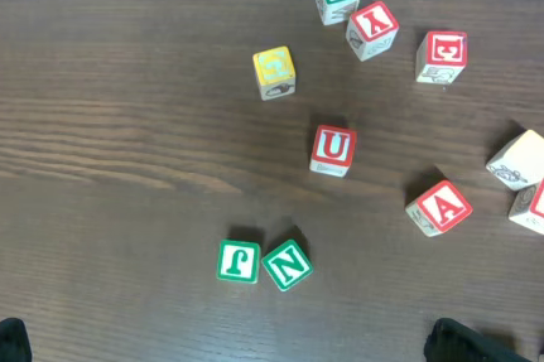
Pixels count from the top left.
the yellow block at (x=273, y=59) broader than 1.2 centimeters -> yes
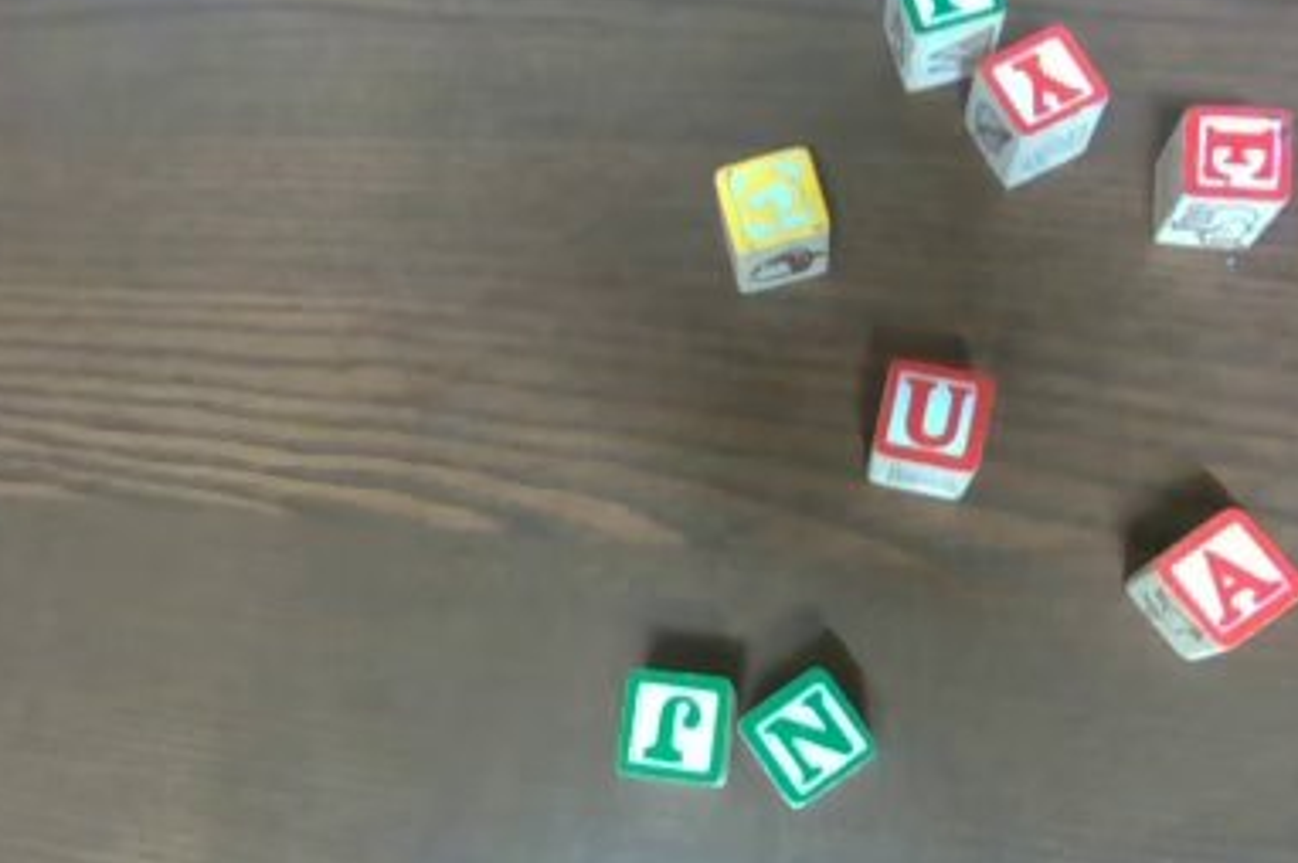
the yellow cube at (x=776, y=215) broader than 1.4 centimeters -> yes
